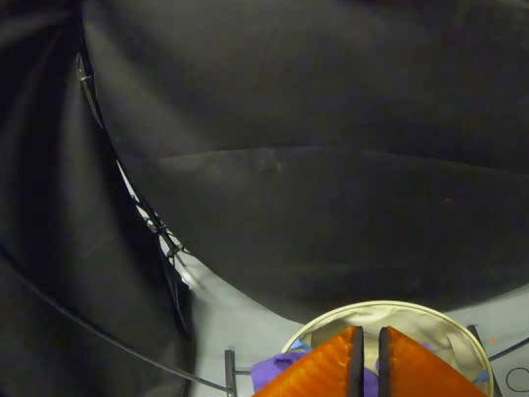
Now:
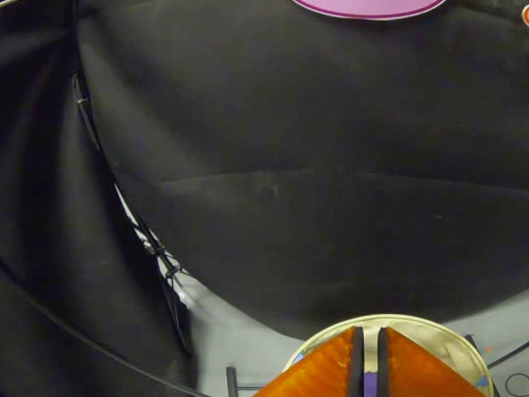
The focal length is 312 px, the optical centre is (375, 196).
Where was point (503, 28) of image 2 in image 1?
[517, 9]
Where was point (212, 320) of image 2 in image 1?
[213, 301]
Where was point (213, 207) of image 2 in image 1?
[216, 185]
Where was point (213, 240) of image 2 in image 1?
[215, 218]
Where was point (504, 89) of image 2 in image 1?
[517, 70]
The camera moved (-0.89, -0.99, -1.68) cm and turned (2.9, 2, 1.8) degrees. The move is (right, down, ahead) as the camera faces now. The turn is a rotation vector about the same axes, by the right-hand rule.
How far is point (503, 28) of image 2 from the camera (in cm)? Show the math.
In image 1: (517, 9)
Lens distortion: too large to triangulate
Depth ≈ 37.3 cm
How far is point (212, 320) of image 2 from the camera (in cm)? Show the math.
In image 1: (213, 301)
Lens distortion: too large to triangulate
Depth ≈ 73.6 cm
